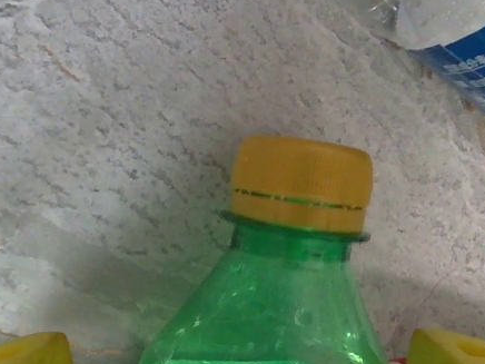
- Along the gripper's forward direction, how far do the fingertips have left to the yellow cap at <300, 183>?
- Approximately 0.5 inches.
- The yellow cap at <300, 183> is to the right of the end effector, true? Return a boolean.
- True
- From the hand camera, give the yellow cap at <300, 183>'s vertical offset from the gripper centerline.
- 1.4 inches up.
